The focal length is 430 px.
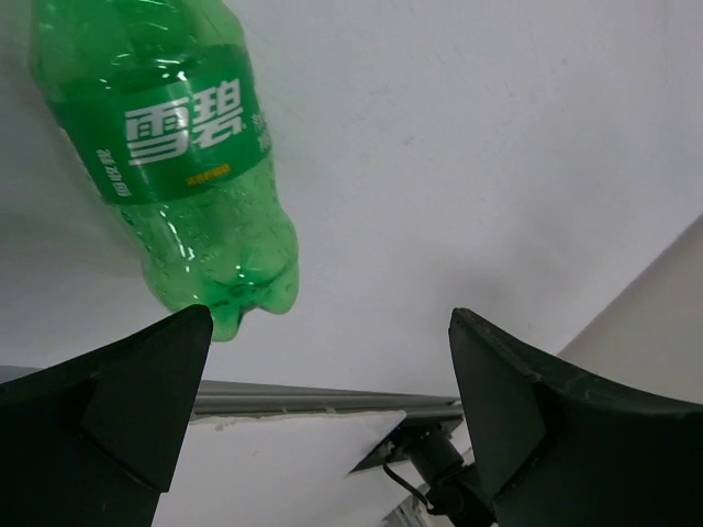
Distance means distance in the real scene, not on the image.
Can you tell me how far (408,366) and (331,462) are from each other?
0.163 m

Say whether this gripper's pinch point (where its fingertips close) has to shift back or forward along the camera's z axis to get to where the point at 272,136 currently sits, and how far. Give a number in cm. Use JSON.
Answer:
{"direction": "forward", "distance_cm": 4.9}

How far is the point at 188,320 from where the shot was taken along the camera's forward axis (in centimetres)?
13.2

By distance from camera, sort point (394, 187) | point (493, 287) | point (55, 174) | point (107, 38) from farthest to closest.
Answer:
point (493, 287) → point (394, 187) → point (55, 174) → point (107, 38)

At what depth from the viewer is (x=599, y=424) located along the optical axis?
6.1 cm

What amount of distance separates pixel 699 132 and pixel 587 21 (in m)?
0.309

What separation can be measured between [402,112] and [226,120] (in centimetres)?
13.0

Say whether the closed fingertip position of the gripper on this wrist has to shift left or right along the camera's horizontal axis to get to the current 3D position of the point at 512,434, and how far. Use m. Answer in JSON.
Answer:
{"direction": "right", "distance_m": 0.042}

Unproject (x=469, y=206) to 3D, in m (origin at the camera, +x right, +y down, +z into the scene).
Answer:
(0.094, -0.045, 0.321)

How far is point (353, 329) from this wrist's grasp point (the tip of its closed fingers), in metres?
0.200

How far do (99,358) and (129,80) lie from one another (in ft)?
0.226

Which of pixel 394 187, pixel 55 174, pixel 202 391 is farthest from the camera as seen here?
pixel 202 391

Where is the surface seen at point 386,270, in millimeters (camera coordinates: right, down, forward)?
(31, 2, 317)

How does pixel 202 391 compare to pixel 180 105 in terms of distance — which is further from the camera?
pixel 202 391

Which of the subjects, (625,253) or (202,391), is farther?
(625,253)

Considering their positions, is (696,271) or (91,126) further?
(696,271)

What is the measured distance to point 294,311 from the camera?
0.957 ft

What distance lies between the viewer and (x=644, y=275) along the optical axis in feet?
2.456

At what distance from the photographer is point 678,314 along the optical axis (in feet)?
2.334

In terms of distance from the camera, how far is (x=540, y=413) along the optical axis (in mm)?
79

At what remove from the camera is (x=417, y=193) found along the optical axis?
0.280m

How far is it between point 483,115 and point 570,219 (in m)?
0.221

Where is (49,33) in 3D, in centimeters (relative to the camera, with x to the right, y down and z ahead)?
(-7.2, -5.8, 10.5)

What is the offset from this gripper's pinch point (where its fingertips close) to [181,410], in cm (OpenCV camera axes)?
(-4.2, 2.5, -2.4)

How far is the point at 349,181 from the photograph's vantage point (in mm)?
242

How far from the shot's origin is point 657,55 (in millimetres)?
322

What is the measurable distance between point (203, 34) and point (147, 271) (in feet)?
0.276
